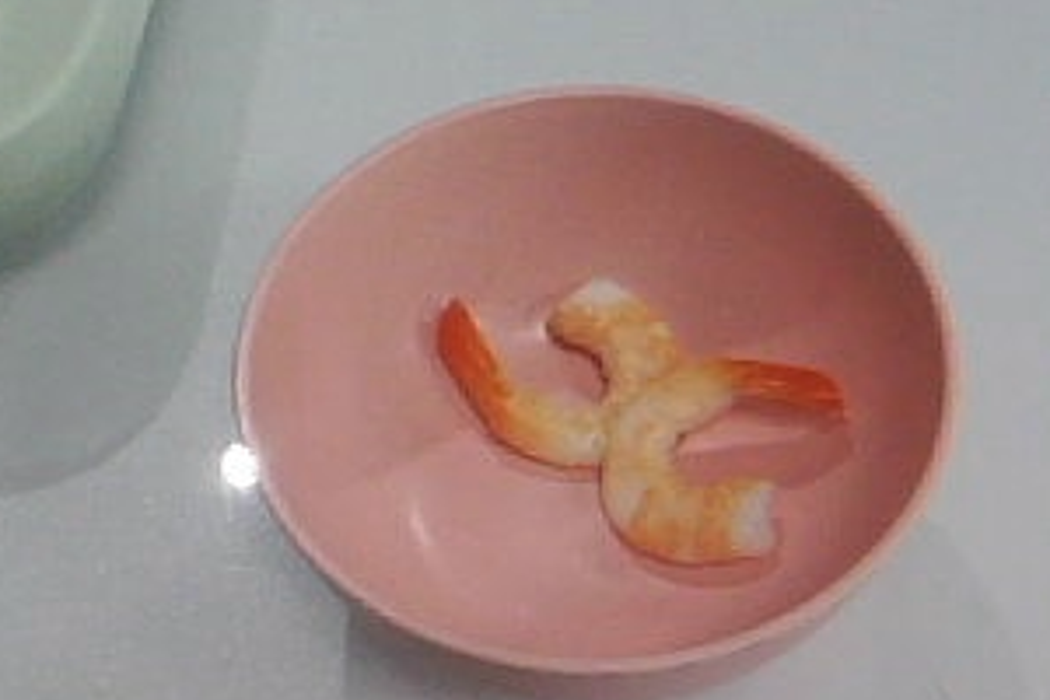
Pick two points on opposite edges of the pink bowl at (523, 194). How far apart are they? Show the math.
Actual size ≈ 13.1 cm
Opposite edges: (239, 383), (953, 383)
Apparent size = 953 − 239 = 714 px
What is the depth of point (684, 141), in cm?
35.9
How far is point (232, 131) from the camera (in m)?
0.436
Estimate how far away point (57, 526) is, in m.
0.375
